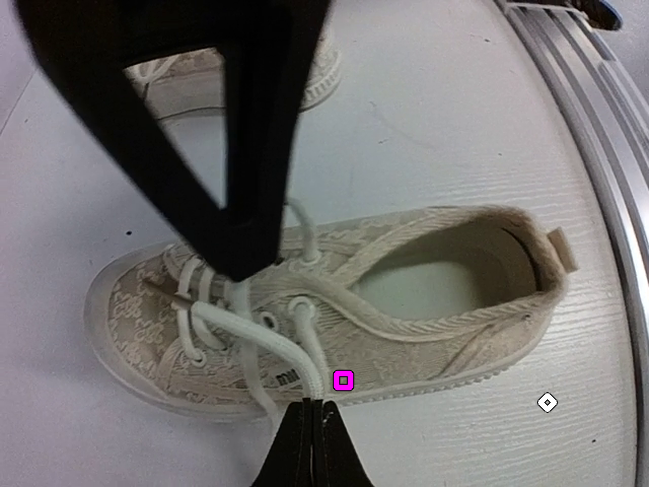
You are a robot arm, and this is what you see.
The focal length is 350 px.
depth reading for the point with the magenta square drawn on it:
118 mm
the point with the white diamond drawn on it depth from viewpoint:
144 mm
